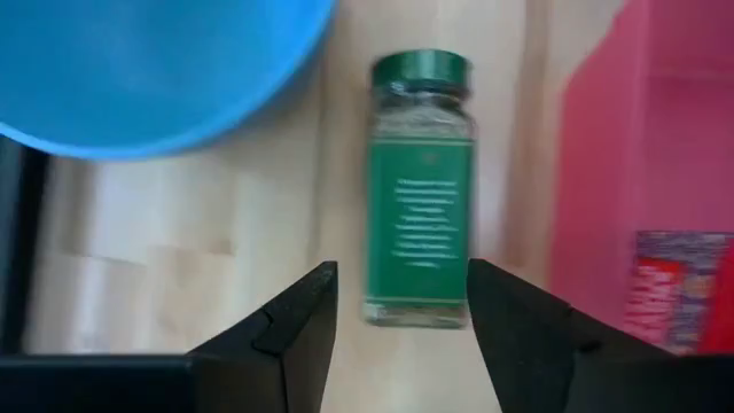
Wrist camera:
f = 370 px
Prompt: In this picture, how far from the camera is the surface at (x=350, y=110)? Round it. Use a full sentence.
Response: The surface at (x=350, y=110) appears at a camera distance of 18 centimetres.

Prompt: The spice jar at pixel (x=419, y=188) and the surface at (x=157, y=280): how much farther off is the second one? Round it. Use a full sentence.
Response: Relative to the spice jar at pixel (x=419, y=188), the surface at (x=157, y=280) is further back by 5 centimetres.

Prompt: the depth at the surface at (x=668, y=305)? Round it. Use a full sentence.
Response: The estimated depth of the surface at (x=668, y=305) from the camera is 17 centimetres.

